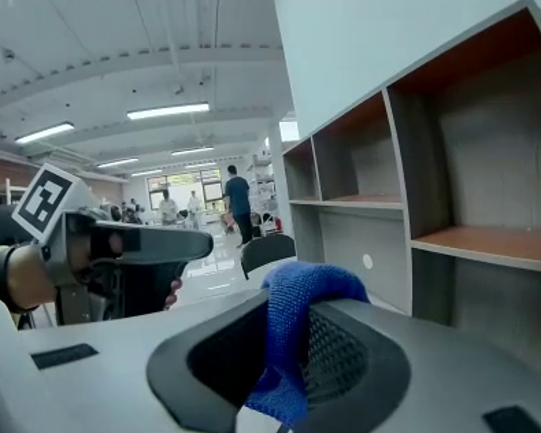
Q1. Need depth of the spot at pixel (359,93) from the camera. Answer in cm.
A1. 51.1 centimetres.

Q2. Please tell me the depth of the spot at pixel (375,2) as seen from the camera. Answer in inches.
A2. 12.8 inches.

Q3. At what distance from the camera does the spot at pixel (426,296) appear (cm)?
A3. 33.2 centimetres.

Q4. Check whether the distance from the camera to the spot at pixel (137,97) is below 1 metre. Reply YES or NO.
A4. NO.

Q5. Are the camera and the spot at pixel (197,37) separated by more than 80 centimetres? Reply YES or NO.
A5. YES.

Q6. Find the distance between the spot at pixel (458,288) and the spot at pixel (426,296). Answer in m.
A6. 0.097 metres.

